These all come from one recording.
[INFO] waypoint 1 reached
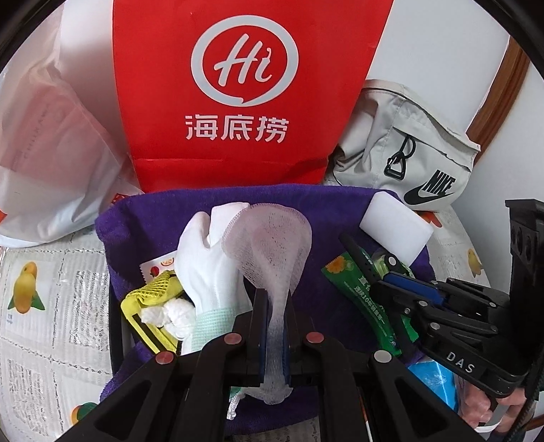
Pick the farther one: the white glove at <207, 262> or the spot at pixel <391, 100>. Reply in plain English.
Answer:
The spot at pixel <391, 100> is deeper.
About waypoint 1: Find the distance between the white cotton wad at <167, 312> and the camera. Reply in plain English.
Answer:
12.8 centimetres.
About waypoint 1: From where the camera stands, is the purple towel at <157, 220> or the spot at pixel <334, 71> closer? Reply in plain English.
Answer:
That would be the spot at pixel <334, 71>.
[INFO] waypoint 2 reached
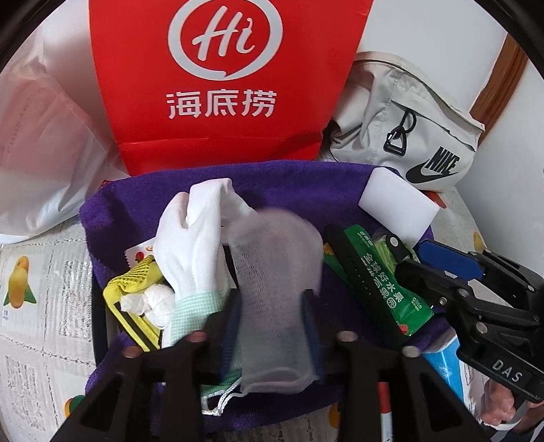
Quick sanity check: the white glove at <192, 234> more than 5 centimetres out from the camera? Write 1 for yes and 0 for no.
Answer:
1
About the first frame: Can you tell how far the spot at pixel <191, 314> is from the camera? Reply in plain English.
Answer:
Approximately 12.5 centimetres.
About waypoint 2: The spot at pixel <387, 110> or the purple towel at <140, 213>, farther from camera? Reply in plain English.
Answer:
The spot at pixel <387, 110> is the farther one.
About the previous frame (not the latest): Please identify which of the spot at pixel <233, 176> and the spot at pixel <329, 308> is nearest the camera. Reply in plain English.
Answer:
Closer: the spot at pixel <329, 308>
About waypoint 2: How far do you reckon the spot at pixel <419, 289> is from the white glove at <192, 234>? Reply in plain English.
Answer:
~14.3 centimetres
